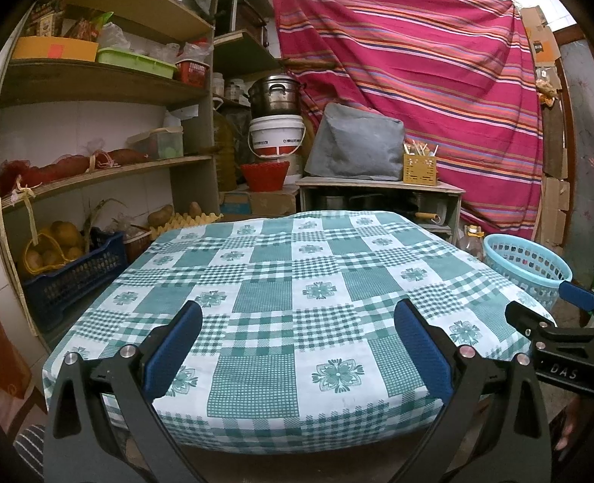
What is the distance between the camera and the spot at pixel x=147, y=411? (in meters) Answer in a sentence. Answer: Seen from the camera, the spot at pixel x=147, y=411 lies at a depth of 0.042 meters.
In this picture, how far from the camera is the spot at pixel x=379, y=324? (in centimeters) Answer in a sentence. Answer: Measured from the camera, the spot at pixel x=379, y=324 is 25.0 centimeters away.
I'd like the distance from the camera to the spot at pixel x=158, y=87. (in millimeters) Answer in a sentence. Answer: Relative to the camera, the spot at pixel x=158, y=87 sits at a depth of 584 millimeters.
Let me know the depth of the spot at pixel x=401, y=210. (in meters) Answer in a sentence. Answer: In camera coordinates, the spot at pixel x=401, y=210 has a depth of 0.994 meters.
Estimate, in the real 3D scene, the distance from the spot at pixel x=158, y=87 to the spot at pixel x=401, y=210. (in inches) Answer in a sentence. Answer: The straight-line distance between the spot at pixel x=158, y=87 and the spot at pixel x=401, y=210 is 44.1 inches.
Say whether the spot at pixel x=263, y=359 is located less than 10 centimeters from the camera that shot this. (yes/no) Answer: No
